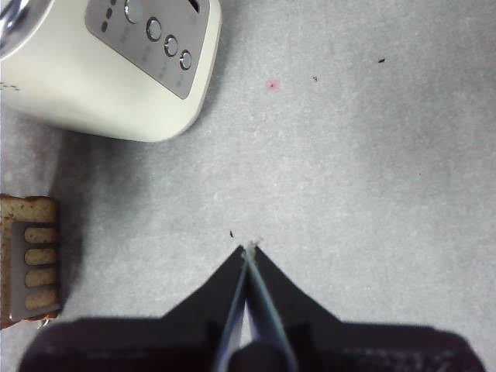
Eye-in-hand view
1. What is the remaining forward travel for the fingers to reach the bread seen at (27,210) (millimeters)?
160 millimetres.
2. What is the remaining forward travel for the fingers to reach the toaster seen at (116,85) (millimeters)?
100 millimetres.
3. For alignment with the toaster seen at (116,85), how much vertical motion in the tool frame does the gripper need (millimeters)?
52 millimetres up.
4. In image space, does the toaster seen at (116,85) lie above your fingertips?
Yes.
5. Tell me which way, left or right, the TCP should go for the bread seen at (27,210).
Left.
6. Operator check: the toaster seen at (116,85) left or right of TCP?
Left.
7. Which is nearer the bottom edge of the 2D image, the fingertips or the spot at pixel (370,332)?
The spot at pixel (370,332).
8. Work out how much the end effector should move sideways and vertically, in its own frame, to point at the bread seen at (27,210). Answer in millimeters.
195 millimetres left and 58 millimetres down.
